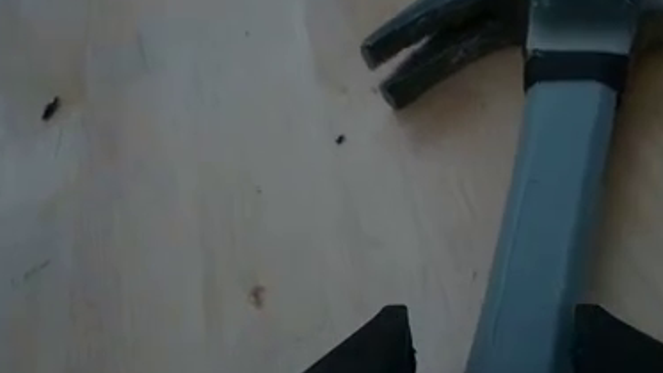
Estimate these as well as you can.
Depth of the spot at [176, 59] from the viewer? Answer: Estimated at 216 millimetres.
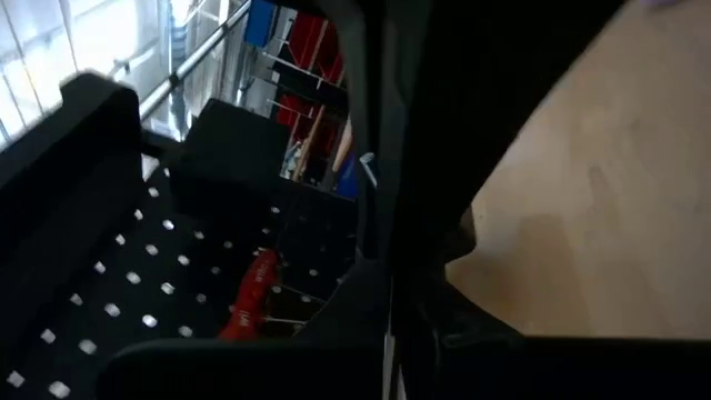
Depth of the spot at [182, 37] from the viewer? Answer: Estimated at 4116 millimetres.
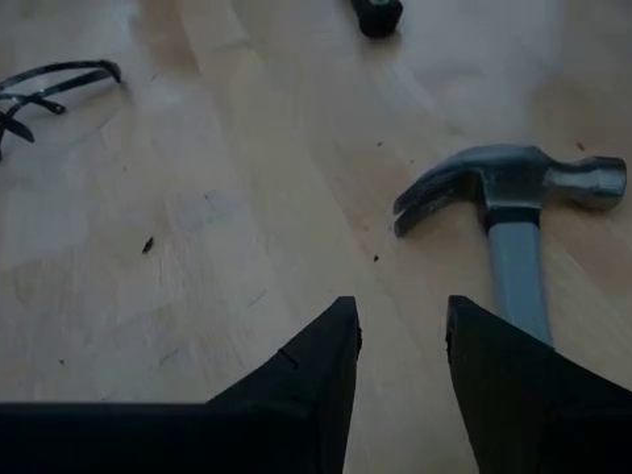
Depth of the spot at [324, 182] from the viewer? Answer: Estimated at 237 millimetres.
